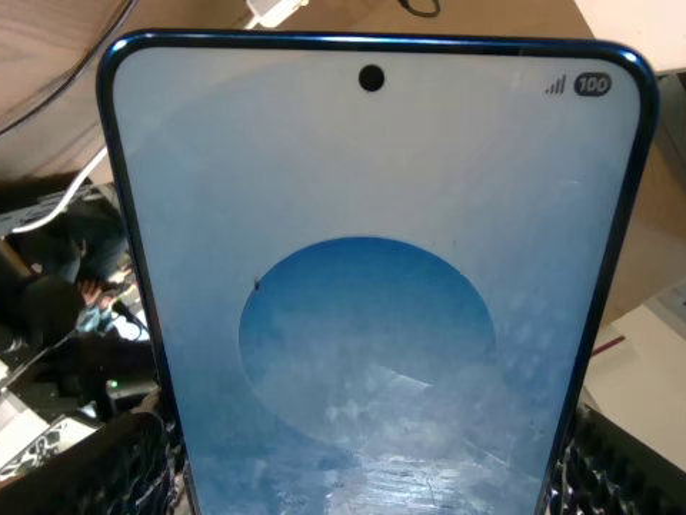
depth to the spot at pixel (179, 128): 0.069 metres
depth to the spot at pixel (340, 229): 0.073 metres
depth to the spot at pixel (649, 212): 0.854 metres
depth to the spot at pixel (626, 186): 0.066 metres
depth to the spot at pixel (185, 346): 0.085 metres
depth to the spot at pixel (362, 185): 0.070 metres
